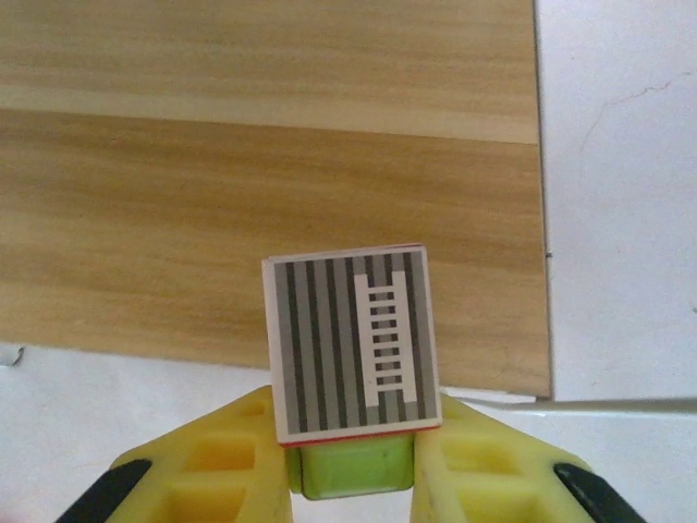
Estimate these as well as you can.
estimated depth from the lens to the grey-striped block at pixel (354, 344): 3 inches.
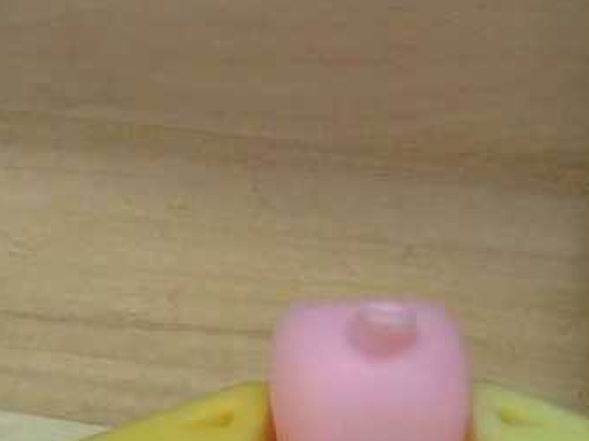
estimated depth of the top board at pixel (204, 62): 7 inches.
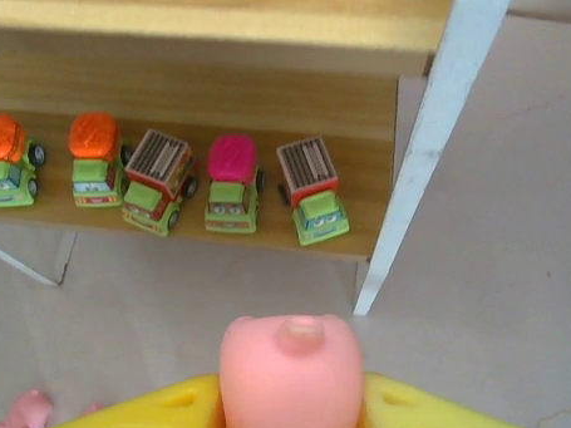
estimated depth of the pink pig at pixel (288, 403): 3 inches.
